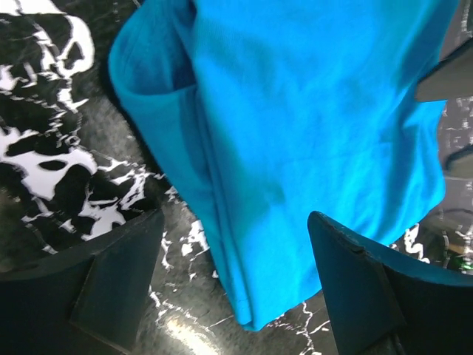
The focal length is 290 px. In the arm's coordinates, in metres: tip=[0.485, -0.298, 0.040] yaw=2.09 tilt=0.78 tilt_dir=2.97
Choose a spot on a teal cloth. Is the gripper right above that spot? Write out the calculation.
Teal cloth: at (276, 111)
Where the gripper would land: (233, 217)
Gap right in the picture ≈ 0.023 m
Gap up in the picture ≈ 0.052 m
Picture right, in the arm's axes = (cos(yaw), sin(yaw)) = (cos(2.09), sin(2.09)) = (-0.496, 0.868)
Picture up, in the arm's axes = (-sin(yaw), cos(yaw)) = (-0.868, -0.496)
Move = gap right × picture right + gap up × picture up = 0.023 × (-0.496, 0.868) + 0.052 × (-0.868, -0.496) = (-0.057, -0.006) m
Target = tip + move = (0.485, -0.298) + (-0.057, -0.006) = (0.428, -0.304) m
Distance to move = √((-0.057)² + (-0.006)²) = 0.057 m
Lined up (within 0.02 m)? 0.057 ≥ 0.02, so no
